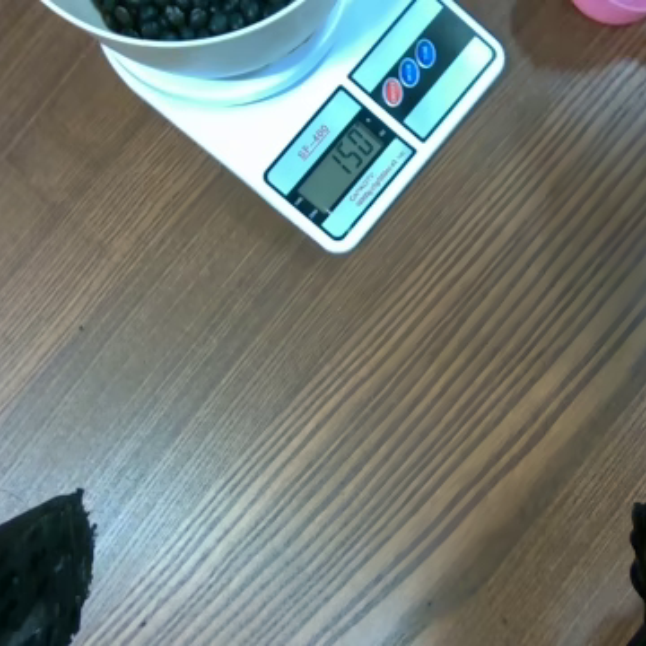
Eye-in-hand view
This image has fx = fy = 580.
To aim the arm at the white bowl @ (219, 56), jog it 2.7 in to the left and 2.6 in up.
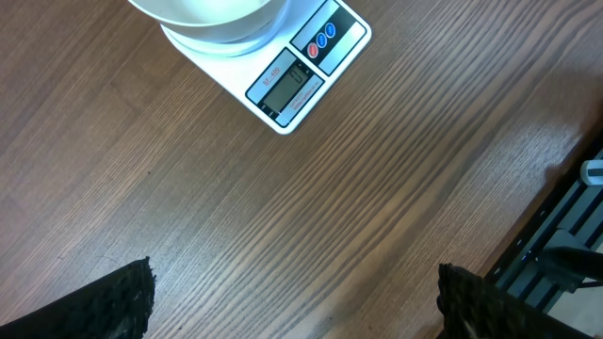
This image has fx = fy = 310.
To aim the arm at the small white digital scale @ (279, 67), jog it 0.9 in to the left and 1.1 in up.
